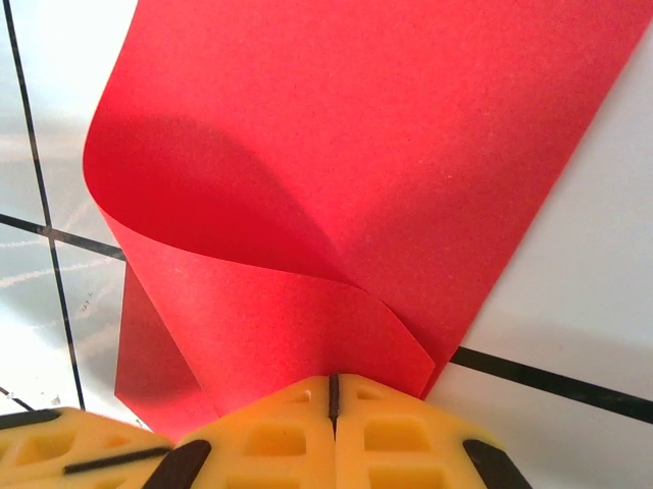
(1) I'd like to know the vertical offset, gripper frame, from my fingers' line to the red paper at column 304, row 167.
Solution: Estimate: 51 mm up.
(2) From the fingertips, how far forward (along the gripper axis) is the red paper at column 304, row 167?
Solution: Looks like 12 mm.
(3) Side offset from my fingertips to the red paper at column 304, row 167?
Solution: Maybe 6 mm left.
